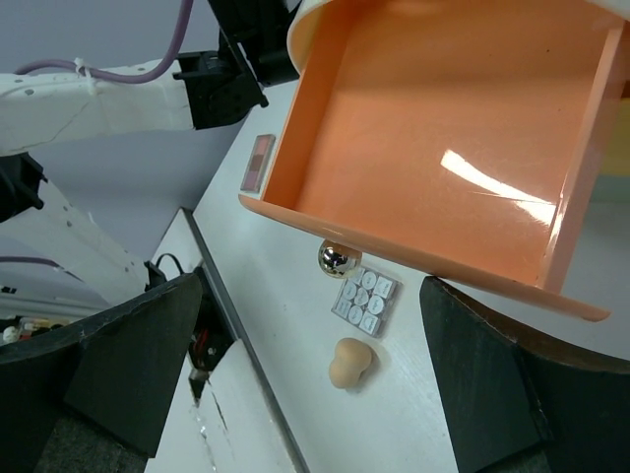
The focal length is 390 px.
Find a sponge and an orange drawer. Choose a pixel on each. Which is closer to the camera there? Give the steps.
Sponge: at (350, 362), depth: about 38.6 cm
Orange drawer: at (443, 128), depth: about 20.6 cm
Depths: 20.6 < 38.6
Closer: orange drawer
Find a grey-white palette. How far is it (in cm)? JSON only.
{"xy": [362, 299], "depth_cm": 42.4}
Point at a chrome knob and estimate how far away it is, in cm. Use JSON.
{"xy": [338, 258], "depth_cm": 19.6}
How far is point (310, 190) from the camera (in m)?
0.275
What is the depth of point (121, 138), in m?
0.727
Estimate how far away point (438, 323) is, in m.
0.126
